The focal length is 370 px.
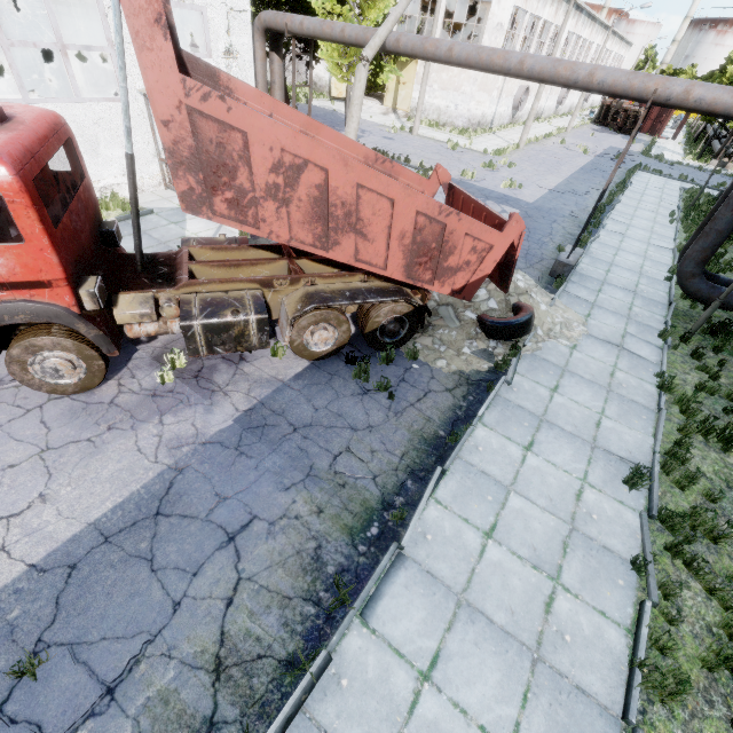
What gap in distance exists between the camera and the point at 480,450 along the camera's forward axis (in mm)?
6594

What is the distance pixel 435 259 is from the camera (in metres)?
6.77

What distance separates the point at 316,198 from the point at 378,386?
3631mm

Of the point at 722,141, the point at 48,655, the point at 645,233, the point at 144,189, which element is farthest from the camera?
the point at 722,141

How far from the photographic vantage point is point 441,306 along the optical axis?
368 inches

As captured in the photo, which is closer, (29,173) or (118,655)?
(118,655)

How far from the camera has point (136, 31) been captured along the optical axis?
3.62 meters

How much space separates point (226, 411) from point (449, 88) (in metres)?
34.9

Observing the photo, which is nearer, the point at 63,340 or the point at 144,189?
the point at 63,340

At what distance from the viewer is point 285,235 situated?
18.0 ft

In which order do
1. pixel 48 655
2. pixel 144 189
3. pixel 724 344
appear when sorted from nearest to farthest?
pixel 48 655, pixel 724 344, pixel 144 189

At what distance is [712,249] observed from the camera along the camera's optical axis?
9.77m

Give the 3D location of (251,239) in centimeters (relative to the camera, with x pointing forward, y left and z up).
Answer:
(1139, 358, 393)

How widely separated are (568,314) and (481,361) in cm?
403

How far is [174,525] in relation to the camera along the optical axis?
500 cm

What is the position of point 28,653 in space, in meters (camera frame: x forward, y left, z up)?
(3.73, 3.45, -2.92)

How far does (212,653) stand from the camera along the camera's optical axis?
406 centimetres

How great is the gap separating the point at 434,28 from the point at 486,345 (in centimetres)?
2593

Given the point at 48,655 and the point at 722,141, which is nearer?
the point at 48,655

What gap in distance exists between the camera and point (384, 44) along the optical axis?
466 inches

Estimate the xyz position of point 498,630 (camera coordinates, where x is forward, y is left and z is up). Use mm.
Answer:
(4574, -1651, -3295)

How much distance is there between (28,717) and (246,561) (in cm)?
227

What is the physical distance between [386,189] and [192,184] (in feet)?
8.80
